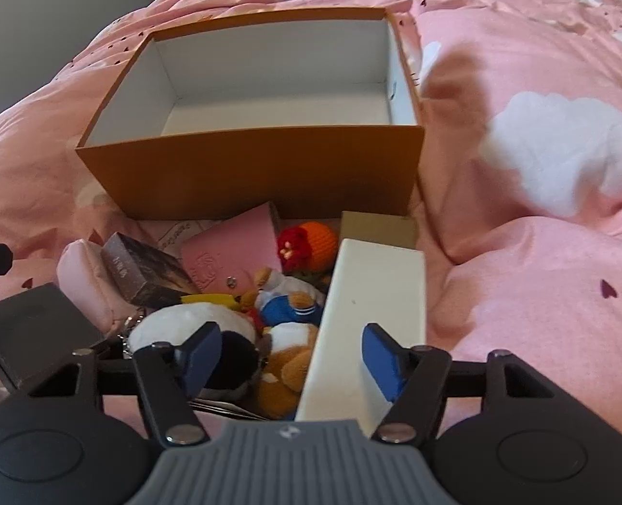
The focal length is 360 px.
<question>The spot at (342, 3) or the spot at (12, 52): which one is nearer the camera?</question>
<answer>spot at (342, 3)</answer>
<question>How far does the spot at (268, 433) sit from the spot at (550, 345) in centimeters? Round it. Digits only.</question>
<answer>15</answer>
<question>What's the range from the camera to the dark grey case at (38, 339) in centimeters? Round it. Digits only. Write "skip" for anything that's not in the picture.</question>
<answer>17</answer>
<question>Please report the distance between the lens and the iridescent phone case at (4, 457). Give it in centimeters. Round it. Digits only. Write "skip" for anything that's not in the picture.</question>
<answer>skip</answer>
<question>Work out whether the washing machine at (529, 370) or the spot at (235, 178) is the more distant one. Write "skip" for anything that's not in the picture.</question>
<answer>skip</answer>
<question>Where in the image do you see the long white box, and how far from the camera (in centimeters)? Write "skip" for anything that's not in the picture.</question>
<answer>(371, 300), 21 centimetres</answer>
